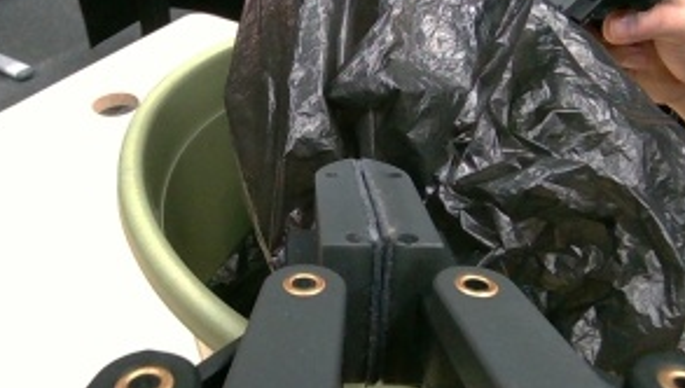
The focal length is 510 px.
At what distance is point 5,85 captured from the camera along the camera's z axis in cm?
161.1

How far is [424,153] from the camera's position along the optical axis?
0.137m

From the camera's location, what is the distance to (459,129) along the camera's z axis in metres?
0.141

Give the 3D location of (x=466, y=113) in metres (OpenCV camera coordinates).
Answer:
(0.034, -0.023, 0.142)

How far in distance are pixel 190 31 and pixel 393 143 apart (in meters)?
0.608

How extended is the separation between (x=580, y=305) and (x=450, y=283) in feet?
0.215

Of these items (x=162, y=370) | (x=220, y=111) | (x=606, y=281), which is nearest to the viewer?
(x=162, y=370)

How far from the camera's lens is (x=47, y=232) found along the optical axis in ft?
1.271

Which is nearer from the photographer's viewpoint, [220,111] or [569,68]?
[569,68]

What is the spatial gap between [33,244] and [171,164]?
0.790ft

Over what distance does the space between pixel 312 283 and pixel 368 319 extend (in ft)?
0.050

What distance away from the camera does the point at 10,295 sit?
343mm

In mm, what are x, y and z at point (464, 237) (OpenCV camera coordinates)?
(30, 11, 131)

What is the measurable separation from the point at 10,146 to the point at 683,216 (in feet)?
1.691

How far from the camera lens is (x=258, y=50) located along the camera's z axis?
0.530 feet

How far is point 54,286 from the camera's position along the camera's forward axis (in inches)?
13.87

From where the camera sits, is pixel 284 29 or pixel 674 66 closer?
pixel 284 29

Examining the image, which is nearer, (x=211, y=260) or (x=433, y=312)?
(x=433, y=312)

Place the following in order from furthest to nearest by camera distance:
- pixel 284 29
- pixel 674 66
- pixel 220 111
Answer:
pixel 674 66
pixel 220 111
pixel 284 29

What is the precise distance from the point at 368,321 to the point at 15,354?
12.72 inches

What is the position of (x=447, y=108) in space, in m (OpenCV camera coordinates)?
(0.028, -0.023, 0.139)

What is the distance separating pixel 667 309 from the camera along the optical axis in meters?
0.116

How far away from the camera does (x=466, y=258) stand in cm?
13.0
